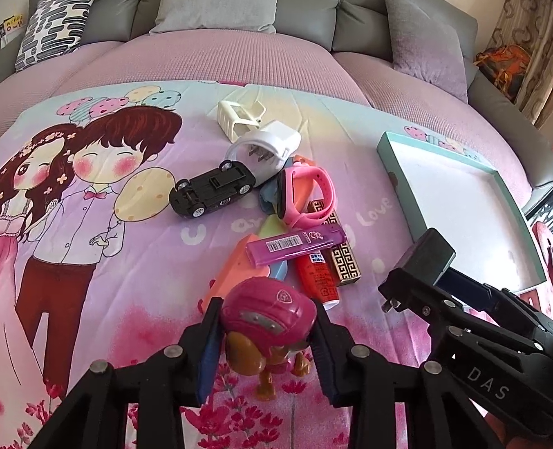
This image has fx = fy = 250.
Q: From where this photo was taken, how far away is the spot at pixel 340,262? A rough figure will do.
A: About 20 centimetres.
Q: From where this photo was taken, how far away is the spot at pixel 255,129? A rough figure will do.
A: About 27 centimetres.
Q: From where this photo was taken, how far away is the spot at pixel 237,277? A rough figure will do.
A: About 17 centimetres.
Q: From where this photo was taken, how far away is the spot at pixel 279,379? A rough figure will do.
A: About 14 centimetres.
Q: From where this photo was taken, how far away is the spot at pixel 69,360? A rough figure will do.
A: About 11 centimetres.
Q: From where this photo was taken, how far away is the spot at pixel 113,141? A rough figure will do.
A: About 24 centimetres.
